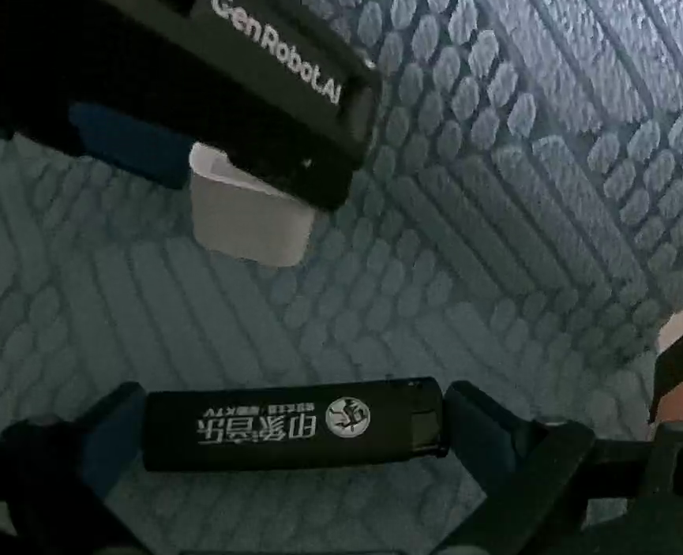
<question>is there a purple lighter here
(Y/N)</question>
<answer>N</answer>
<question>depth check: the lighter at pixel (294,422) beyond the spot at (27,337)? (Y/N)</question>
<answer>N</answer>
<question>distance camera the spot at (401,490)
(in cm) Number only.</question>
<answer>16.5</answer>
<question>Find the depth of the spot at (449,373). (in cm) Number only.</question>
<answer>19.1</answer>
